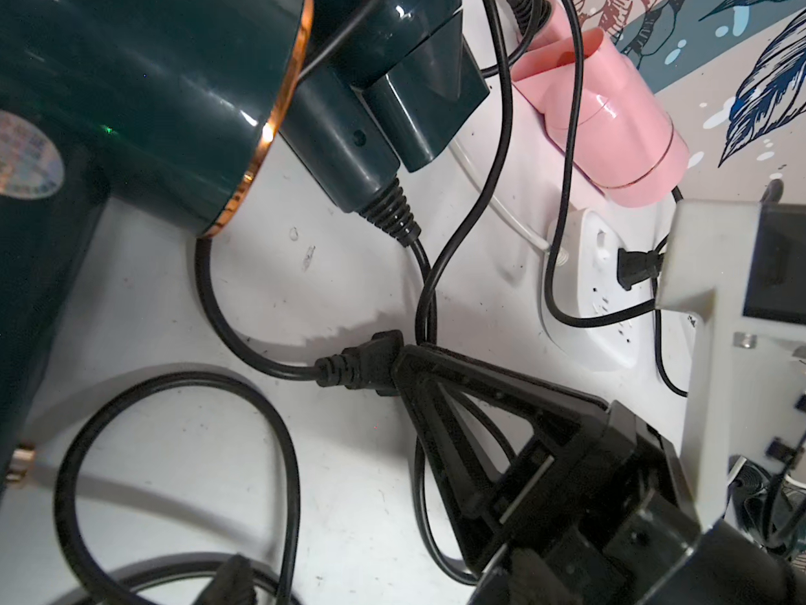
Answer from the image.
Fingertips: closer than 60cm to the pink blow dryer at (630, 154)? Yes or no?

Yes

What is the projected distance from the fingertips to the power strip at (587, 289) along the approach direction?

20.6cm

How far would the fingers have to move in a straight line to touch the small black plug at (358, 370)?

9.3cm

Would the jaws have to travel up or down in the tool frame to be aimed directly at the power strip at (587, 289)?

Down

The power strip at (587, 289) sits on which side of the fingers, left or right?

Right

